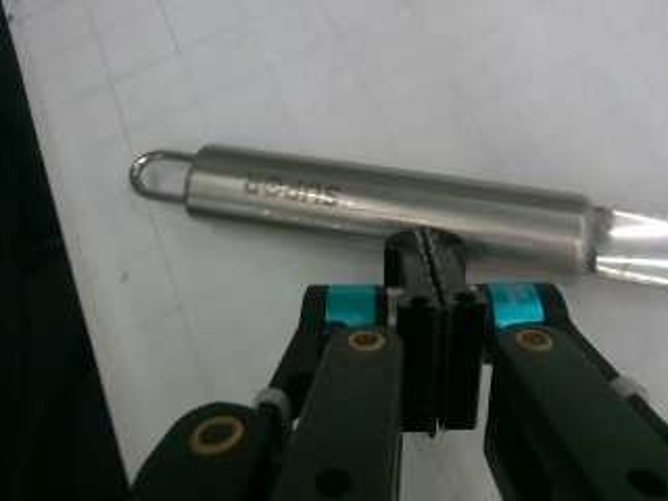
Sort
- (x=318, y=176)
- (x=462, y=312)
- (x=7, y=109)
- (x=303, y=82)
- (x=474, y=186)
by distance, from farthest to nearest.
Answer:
(x=7, y=109) > (x=303, y=82) > (x=318, y=176) > (x=474, y=186) > (x=462, y=312)

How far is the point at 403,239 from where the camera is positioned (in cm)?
9.5

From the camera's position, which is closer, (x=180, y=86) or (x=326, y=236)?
(x=326, y=236)

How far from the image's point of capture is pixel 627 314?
0.106 m

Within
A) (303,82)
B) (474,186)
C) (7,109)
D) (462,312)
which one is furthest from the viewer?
(7,109)

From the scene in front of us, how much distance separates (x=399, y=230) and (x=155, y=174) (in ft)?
0.263

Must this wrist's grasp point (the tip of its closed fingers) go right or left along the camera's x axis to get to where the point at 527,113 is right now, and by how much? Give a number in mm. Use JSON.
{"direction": "right", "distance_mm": 35}

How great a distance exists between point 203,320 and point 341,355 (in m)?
0.072

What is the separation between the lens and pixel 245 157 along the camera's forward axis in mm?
124

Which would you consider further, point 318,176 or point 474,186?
point 318,176

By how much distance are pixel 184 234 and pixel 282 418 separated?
3.29 inches

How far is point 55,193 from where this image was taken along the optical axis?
14.4cm

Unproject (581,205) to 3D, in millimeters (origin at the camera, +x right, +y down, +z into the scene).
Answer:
(57, -10, 100)

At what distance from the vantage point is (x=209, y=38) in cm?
14.8

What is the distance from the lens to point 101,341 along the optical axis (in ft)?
0.428

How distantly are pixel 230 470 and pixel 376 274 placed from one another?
0.065 metres

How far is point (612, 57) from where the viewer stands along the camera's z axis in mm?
121

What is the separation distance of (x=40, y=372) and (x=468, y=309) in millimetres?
187

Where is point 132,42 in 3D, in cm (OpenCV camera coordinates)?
(-6.5, -6.8, 15.3)

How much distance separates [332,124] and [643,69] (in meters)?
0.089

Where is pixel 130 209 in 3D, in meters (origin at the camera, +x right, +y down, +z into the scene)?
(-0.059, -0.012, 0.139)

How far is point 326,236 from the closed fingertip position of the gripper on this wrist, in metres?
0.023

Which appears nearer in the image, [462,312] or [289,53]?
[462,312]

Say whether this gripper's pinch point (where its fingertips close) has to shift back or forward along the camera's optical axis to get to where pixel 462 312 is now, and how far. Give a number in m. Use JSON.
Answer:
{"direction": "back", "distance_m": 0.041}

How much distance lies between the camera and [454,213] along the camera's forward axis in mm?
95

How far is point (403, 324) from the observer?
0.237 feet

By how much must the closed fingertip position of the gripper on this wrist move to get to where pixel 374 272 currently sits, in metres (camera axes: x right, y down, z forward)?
(-0.009, -0.001, -0.003)
